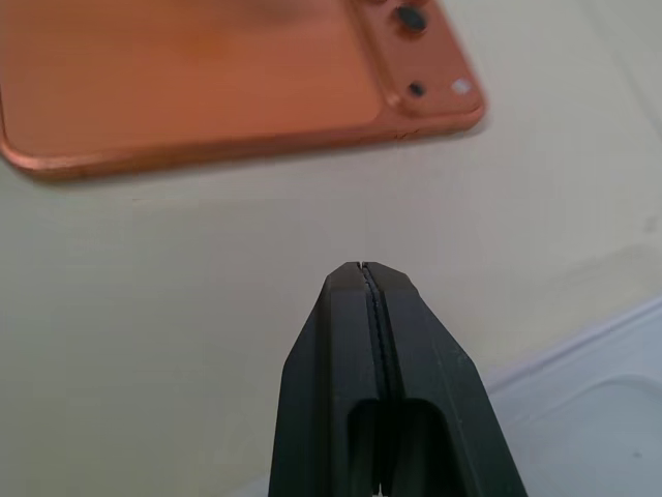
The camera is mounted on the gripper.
(1) Less than 100 mm from the camera: is that where the spot at pixel 478,91 is? (yes/no)
Solution: no
(2) Now find how far the spot at pixel 478,91 is from the spot at pixel 104,155. Measure in mm.
Solution: 163 mm
(3) In this picture, how far from the camera is the spot at pixel 68,165? Measure in mm.
Solution: 127 mm
